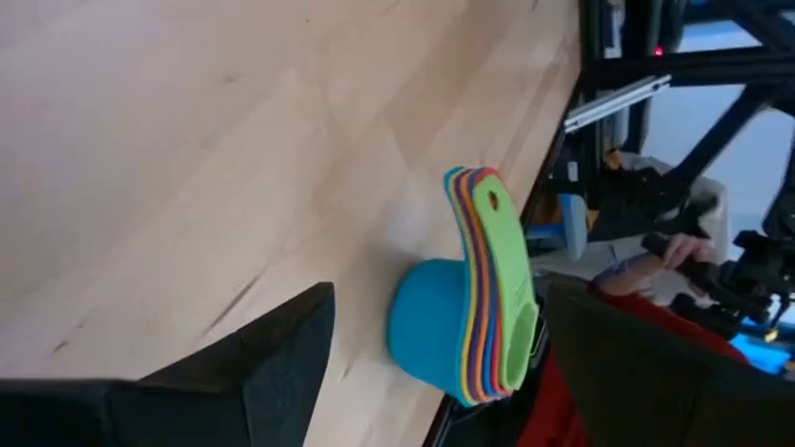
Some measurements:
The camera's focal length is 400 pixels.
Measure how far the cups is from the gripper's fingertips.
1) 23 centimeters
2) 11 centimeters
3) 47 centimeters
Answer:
2) 11 centimeters
